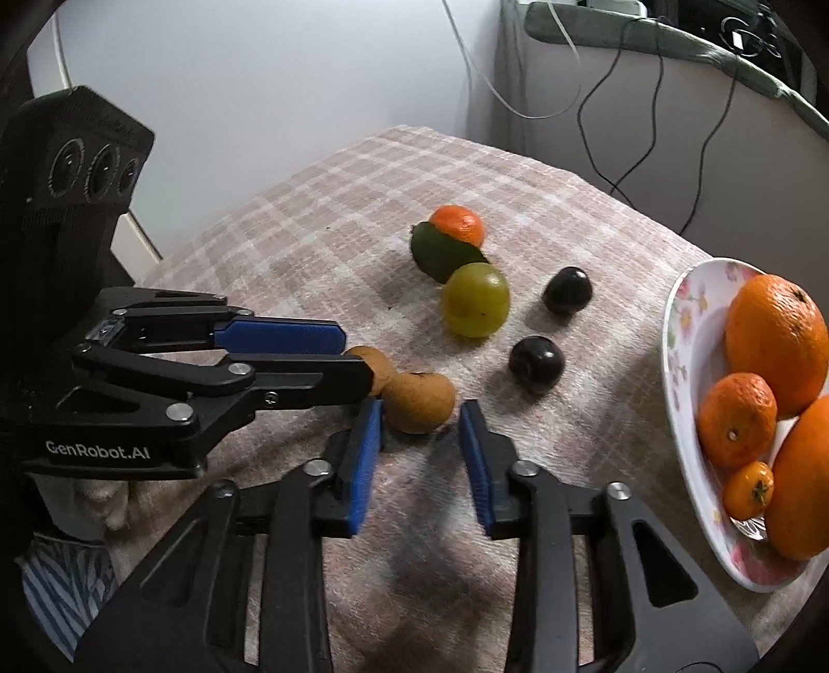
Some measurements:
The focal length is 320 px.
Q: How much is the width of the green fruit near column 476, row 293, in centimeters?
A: 3.1 centimeters
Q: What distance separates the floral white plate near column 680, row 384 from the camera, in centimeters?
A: 9.3 centimeters
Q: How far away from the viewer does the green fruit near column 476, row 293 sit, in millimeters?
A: 136 millimeters
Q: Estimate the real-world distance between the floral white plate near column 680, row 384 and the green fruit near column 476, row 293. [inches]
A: 3.8 inches
